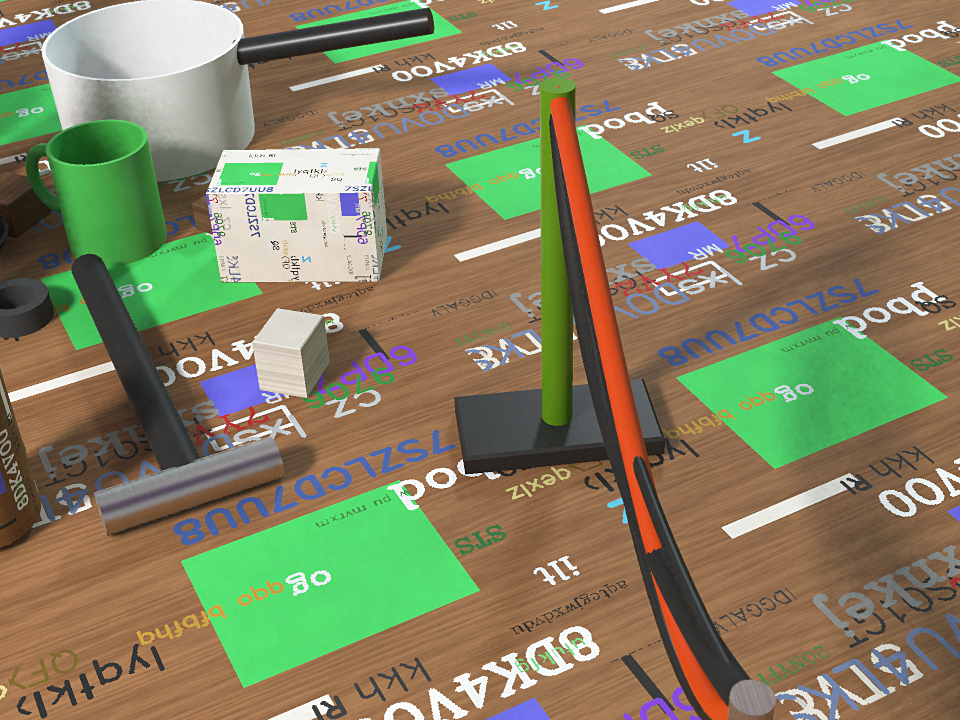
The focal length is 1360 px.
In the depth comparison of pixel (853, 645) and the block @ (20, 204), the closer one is pixel (853, 645).
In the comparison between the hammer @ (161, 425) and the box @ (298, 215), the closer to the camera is the hammer.
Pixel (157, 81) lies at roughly 1.099 m from the camera.
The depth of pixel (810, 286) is 0.995 m.
